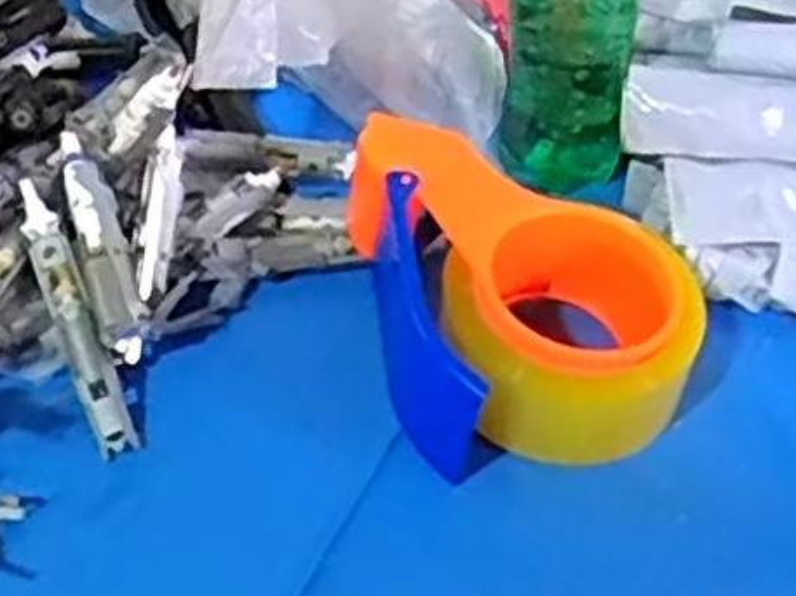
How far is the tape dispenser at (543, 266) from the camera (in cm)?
47.4
